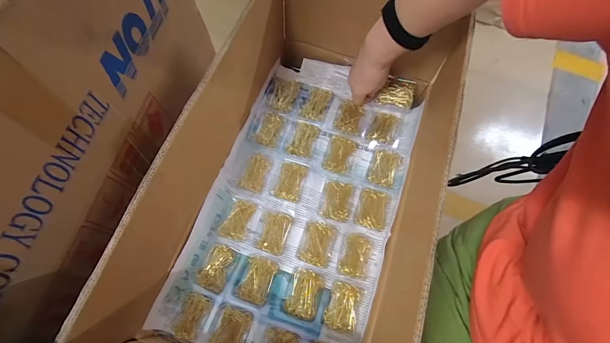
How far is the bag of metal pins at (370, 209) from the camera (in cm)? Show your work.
Edges: (376, 190), (369, 229)
Real size ≈ 7.1 cm
Size in the image = √((376 - 369)² + (229 - 190)²) = 40 px
Focal length ≈ 290 px
Distance = focal length × real size / size in the image = 290 × 7.1 / 40 = 51.5 cm
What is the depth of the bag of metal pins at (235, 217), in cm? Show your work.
Edges: (244, 200), (229, 239)
Real size ≈ 7.2 cm
Size in the image = √((244 - 229)² + (239 - 200)²) = 42 px
Distance = focal length × real size / size in the image = 290 × 7.2 / 42 = 49.7 cm
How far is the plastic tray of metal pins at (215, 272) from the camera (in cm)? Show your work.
Edges: (228, 246), (206, 290)
Real size ≈ 8.0 cm
Size in the image = √((228 - 206)² + (290 - 246)²) = 49 px
Distance = focal length × real size / size in the image = 290 × 8.0 / 49 = 47.3 cm
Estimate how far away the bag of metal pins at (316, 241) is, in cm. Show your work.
Edges: (322, 222), (311, 265)
Real size ≈ 7.6 cm
Size in the image = √((322 - 311)² + (265 - 222)²) = 44 px
Distance = focal length × real size / size in the image = 290 × 7.6 / 44 = 50.1 cm
